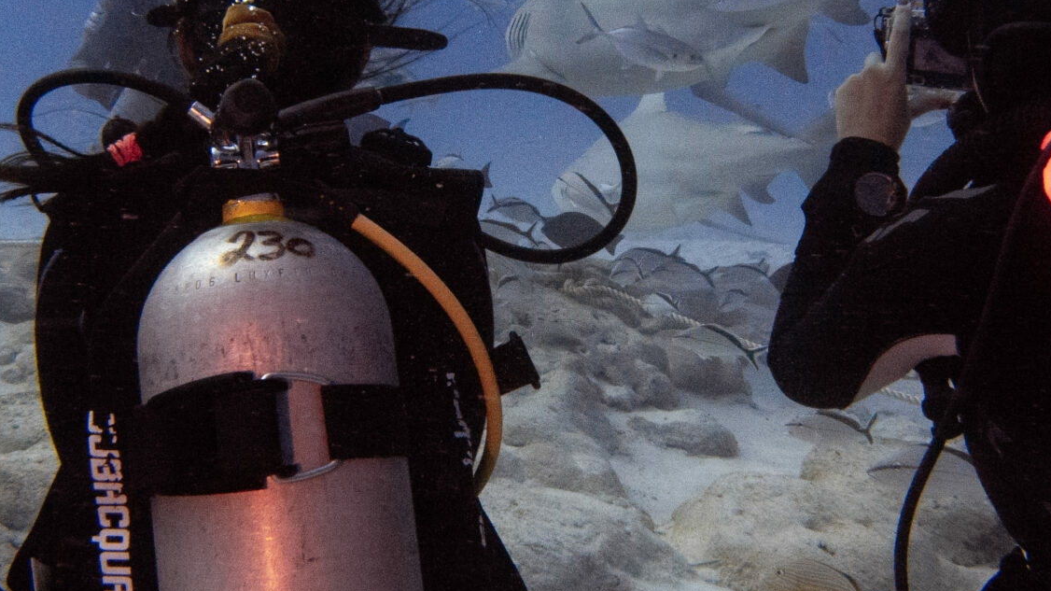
Input: how far away is the yellow regulator hose at pixel (467, 341) from pixel (327, 344)
1) 46.9 cm
2) 32.2 cm
3) 15.1 cm
4) 22.1 cm
Output: 3
Input: Report the depth value at the yellow regulator hose at pixel (467, 341).
1) 148.0 cm
2) 85.3 cm
Output: 2
Input: Find the depth of pixel (973, 225).
1) 87.4 cm
2) 50.2 cm
Output: 1
Input: How far is pixel (304, 365) from me, looking through this camera?
1) 72.5 cm
2) 149.2 cm
Output: 1
Input: Pixel (327, 344) — depth?
1) 73.3 cm
2) 47.4 cm
Output: 1
Input: depth of pixel (277, 289)
1) 33.3 cm
2) 72.8 cm
3) 15.3 cm
4) 7.0 cm
Output: 2
Input: Find the distance between pixel (973, 225) and pixel (304, 365).
1) 30.6 cm
2) 52.6 cm
Output: 2
